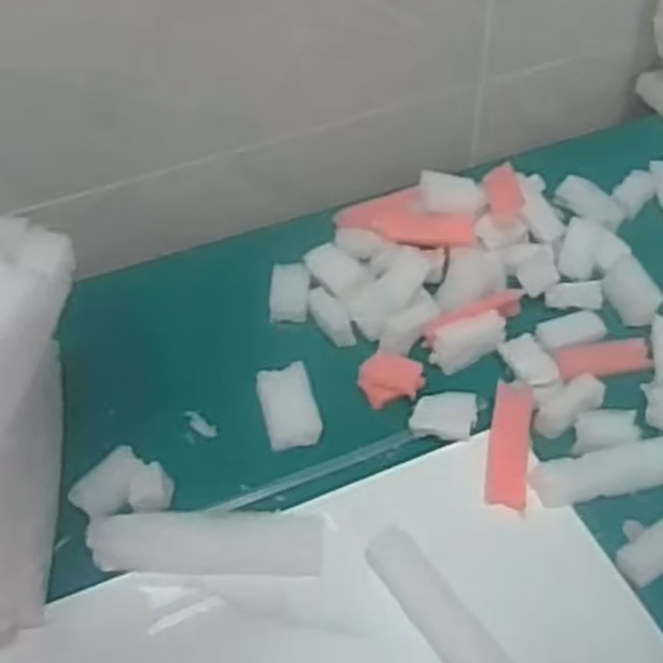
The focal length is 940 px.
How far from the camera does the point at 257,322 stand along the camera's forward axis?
0.722m

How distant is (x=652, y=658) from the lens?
0.522 metres

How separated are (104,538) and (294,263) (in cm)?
27.3

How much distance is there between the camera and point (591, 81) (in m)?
0.915

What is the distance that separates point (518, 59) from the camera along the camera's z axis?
0.868 m

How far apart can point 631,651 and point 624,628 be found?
16mm

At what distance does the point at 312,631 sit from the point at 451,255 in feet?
1.112

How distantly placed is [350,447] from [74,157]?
0.302 metres

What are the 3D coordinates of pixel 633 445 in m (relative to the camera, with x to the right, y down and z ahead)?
(0.205, 0.077, 0.614)

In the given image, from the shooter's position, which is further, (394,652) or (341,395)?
(341,395)

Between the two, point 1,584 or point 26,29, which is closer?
point 1,584

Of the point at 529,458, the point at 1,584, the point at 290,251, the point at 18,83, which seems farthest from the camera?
the point at 290,251

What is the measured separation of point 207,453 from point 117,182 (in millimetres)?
241

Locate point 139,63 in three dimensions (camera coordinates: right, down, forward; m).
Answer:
(-0.138, -0.196, 0.714)

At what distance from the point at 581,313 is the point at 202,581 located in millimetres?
352

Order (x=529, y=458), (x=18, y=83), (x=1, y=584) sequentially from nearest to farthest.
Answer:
(x=1, y=584), (x=529, y=458), (x=18, y=83)

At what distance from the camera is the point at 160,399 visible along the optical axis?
678 millimetres

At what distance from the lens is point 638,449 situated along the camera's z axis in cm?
61.0

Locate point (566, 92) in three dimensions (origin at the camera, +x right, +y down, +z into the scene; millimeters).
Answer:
(234, -237, 918)

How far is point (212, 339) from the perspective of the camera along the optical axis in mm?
711

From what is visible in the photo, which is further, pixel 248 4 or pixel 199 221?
pixel 199 221

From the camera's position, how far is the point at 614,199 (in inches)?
31.90

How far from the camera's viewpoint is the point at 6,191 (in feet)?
2.355
